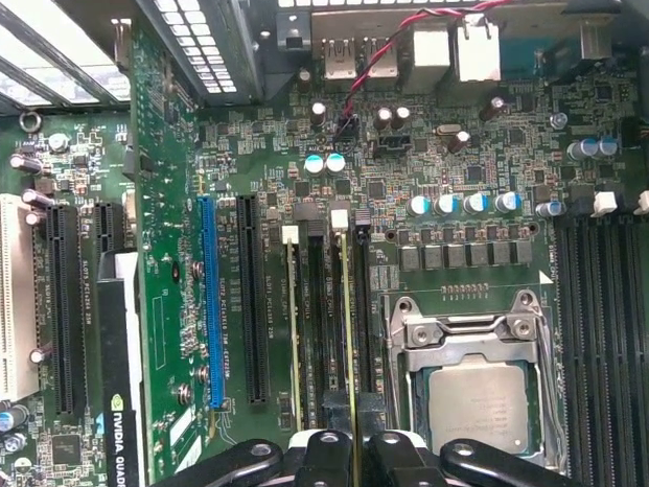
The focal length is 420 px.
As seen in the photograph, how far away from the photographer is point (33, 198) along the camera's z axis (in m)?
0.174

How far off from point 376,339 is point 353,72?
0.380ft

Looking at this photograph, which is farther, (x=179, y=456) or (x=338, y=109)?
(x=338, y=109)

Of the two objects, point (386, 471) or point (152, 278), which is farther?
point (152, 278)

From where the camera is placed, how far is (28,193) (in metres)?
0.173

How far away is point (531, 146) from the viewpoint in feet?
0.629

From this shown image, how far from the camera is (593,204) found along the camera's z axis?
0.176 metres

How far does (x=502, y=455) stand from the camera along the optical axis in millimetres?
104

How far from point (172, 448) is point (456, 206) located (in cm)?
14.8

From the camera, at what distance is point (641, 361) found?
188mm

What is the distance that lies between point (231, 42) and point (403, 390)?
0.507 ft

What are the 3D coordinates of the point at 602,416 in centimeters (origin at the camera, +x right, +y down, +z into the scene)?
(12.7, 7.9, 18.5)

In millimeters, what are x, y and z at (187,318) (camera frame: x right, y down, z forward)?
(-49, 27, 149)

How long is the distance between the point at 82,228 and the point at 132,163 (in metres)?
0.081

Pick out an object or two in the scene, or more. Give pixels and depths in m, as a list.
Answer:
- CPU socket (480, 401): 0.179 m

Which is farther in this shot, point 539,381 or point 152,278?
point 539,381

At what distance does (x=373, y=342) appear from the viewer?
185 mm

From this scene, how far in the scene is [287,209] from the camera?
187 mm
